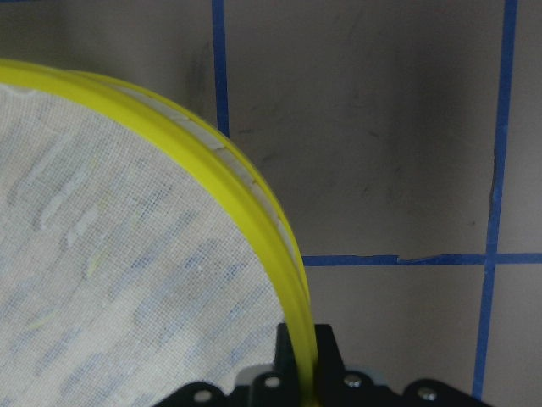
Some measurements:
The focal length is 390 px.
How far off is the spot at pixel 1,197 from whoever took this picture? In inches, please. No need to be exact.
7 in.
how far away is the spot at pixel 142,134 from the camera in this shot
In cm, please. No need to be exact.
11 cm.
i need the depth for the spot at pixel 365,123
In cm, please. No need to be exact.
33 cm.
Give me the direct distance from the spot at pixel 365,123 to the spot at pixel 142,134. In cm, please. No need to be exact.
26 cm.
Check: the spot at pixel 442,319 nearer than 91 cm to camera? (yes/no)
Yes.
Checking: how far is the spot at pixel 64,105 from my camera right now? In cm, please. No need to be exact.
15 cm.
